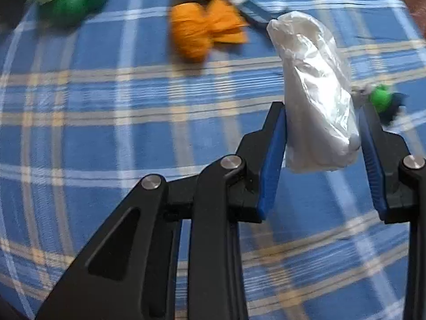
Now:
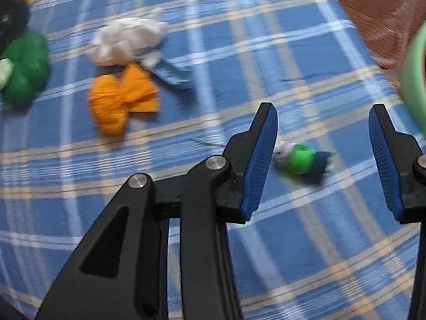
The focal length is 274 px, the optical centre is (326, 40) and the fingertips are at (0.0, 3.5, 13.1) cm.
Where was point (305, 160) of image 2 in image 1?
[384, 99]
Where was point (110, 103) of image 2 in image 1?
[197, 28]
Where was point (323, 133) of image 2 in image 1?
[390, 84]
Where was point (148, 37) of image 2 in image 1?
out of view
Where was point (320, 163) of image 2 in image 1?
[395, 103]
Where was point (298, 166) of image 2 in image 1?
[378, 103]
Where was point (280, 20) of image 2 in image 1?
out of view
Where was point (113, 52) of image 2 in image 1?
out of view
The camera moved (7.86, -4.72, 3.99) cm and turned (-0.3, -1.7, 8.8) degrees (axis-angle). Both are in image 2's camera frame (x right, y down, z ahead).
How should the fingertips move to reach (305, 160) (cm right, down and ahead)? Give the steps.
In image 1: (384, 99)
Lens distortion: large, but it mostly cancels out here
Without the rotation = (384, 99) rotated by (0.3, 1.7, -8.8) degrees = (401, 88)
Parallax in x = 401 - 305 = 96 px
Pixels from centre = 401 - 326 = 75 px
Depth = (focal length × move right - pixels from centre × move ahead) / parallax = (274 × 7.86 - 75 × 3.99) / 96 = (2153.64 - 299.25) / 96 = 1854.39 / 96 = 19.3 cm
Right of the camera ≈ -1.6 cm
Down from the camera ≈ 9.1 cm
Offset = (right, down, depth) - fingertips = (-1.6, 9.1, 19.3) - (0.0, 3.5, 13.1) = (-1.6, 5.6, 6.2) cm
Between the fingers? no
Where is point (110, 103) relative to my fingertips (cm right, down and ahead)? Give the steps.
In image 1: (197, 28)
Lens distortion: too large to triangulate
Estimated depth ≈ 17.0 cm
Right of the camera ≈ -17.9 cm
Down from the camera ≈ 5.2 cm
Offset = (right, down, depth) - fingertips = (-17.9, 5.2, 17.0) - (0.0, 3.5, 13.1) = (-17.9, 1.7, 3.9) cm
Between the fingers? no
